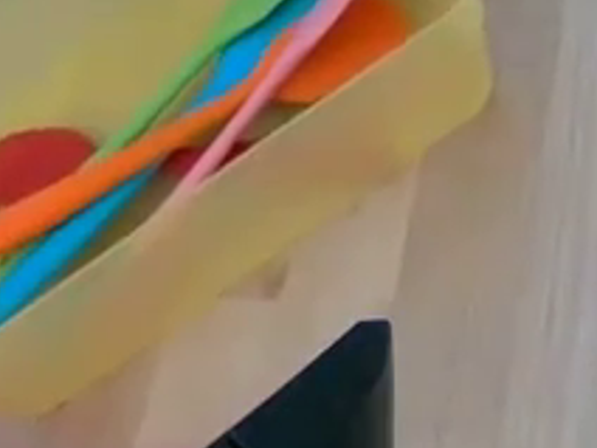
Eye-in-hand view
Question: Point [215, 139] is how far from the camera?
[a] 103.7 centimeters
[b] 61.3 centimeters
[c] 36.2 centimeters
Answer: [c] 36.2 centimeters

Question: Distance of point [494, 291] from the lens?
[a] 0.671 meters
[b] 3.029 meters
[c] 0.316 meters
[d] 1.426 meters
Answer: [c] 0.316 meters

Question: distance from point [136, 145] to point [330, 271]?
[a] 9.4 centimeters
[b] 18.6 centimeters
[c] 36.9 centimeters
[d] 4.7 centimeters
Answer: [a] 9.4 centimeters

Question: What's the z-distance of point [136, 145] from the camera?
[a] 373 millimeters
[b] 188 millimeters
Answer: [a] 373 millimeters

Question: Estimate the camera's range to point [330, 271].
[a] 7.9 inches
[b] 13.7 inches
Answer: [b] 13.7 inches

